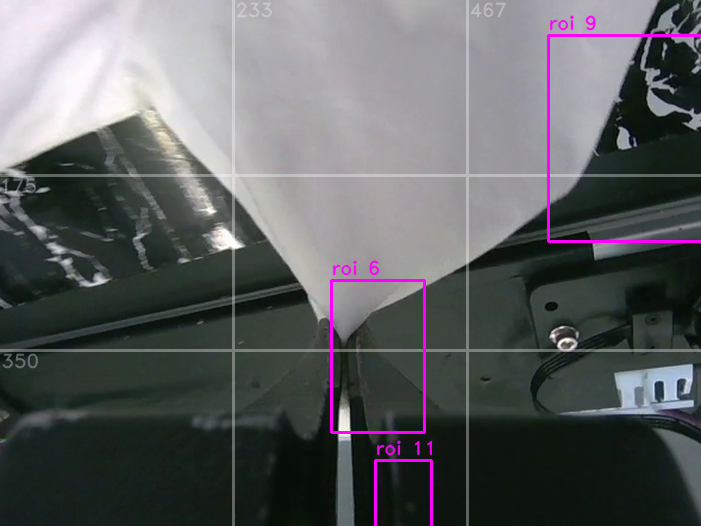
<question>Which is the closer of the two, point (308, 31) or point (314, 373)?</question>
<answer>Closer: point (314, 373)</answer>
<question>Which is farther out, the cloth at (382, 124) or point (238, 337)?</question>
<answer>The farther one is point (238, 337).</answer>
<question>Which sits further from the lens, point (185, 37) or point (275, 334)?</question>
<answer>I'd go with point (275, 334).</answer>
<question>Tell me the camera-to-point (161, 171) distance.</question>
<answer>23.5 centimetres, roughly.</answer>
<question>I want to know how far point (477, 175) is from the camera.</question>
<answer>Depth: 19.1 centimetres.</answer>
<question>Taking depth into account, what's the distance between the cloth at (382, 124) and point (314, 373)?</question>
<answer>Estimated: 12.0 centimetres.</answer>
